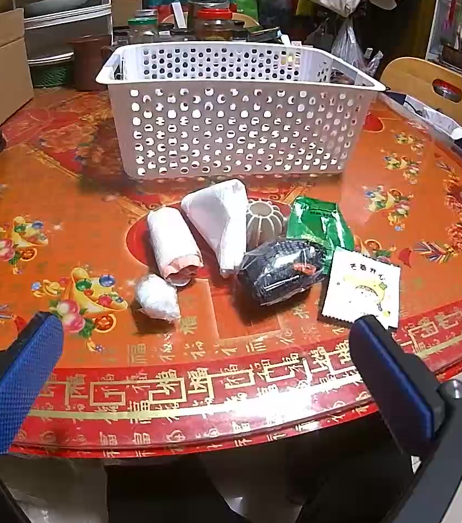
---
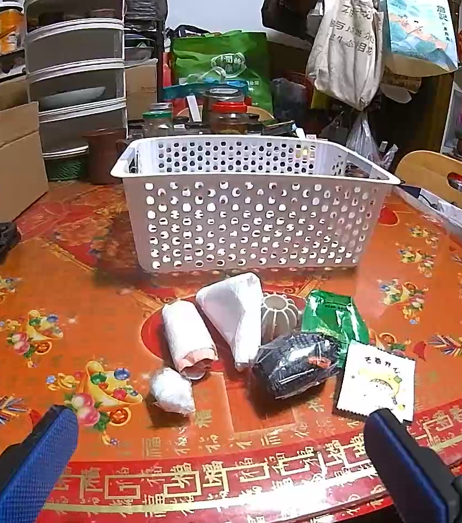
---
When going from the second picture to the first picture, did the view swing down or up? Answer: down
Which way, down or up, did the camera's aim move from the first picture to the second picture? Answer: up
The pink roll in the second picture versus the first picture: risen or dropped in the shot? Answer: dropped
